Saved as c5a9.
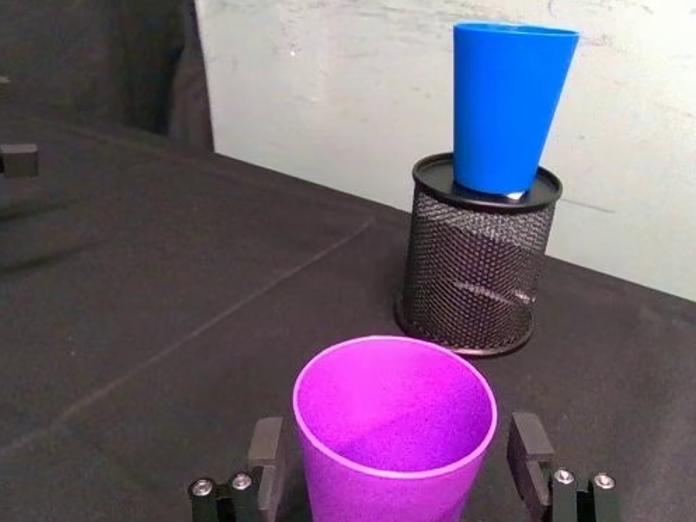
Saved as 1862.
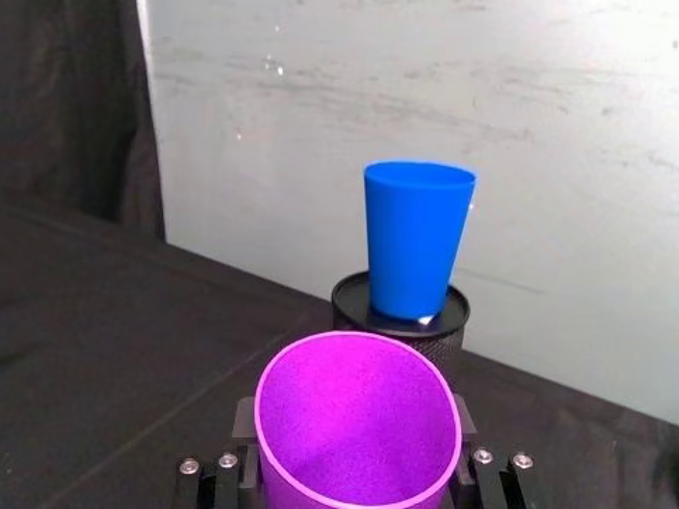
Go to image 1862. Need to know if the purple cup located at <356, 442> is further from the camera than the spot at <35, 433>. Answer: no
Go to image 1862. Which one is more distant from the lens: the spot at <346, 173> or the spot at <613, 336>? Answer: I think the spot at <346, 173>.
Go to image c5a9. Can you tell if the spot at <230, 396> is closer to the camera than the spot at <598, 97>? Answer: yes
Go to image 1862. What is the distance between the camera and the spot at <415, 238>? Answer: Roughly 30.2 cm.
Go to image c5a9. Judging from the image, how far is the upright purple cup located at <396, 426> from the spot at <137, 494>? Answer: approx 11.4 cm
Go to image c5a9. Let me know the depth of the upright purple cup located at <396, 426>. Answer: It's roughly 21.2 cm from the lens.
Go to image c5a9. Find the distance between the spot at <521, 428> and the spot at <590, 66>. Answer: Roughly 57.9 cm.
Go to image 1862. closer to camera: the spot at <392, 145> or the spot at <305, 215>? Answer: The spot at <392, 145> is closer to the camera.
